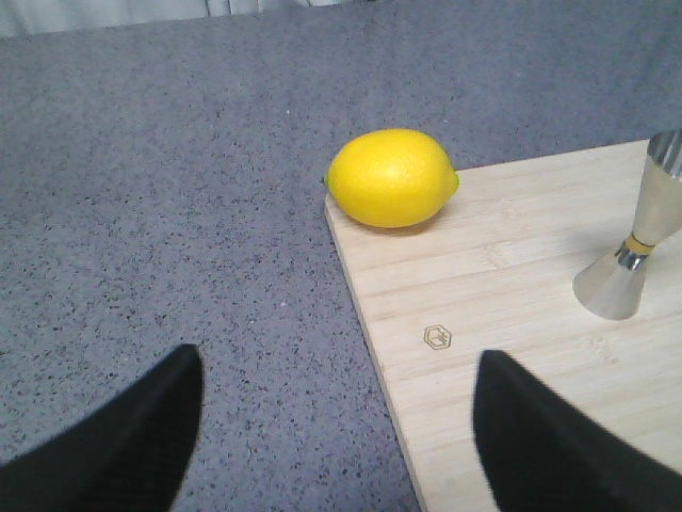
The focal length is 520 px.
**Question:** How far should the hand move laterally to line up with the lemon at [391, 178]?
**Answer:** My estimate is 0.035m right.

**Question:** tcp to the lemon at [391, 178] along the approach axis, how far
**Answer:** About 0.227m, forward only.

